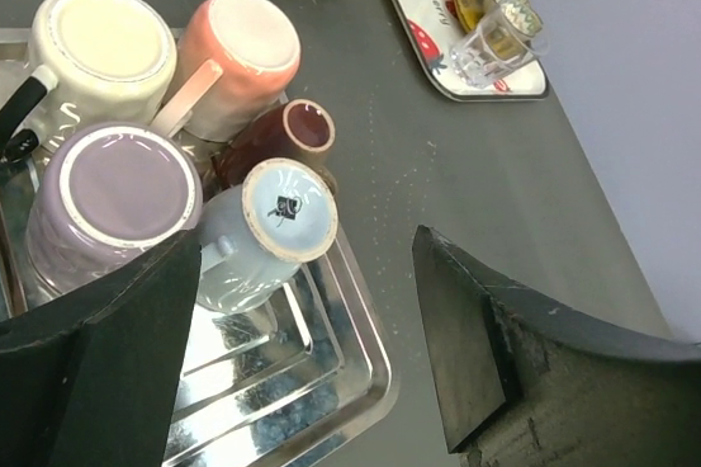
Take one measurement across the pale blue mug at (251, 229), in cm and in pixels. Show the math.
Physical size ≈ 6.7 cm
Edges: (221, 193), (290, 277)
Apparent size = √((290 - 221)² + (277 - 193)²) = 109 px
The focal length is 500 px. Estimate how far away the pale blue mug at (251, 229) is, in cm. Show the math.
Depth = focal length × physical size / apparent size = 500 × 6.7 / 109 = 30.7 cm
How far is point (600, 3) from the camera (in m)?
0.756
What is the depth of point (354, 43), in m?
0.553
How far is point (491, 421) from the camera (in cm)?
8.7
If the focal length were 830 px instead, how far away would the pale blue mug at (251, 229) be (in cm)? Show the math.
Depth = focal length × physical size / apparent size = 830 × 6.7 / 109 = 51.0 cm
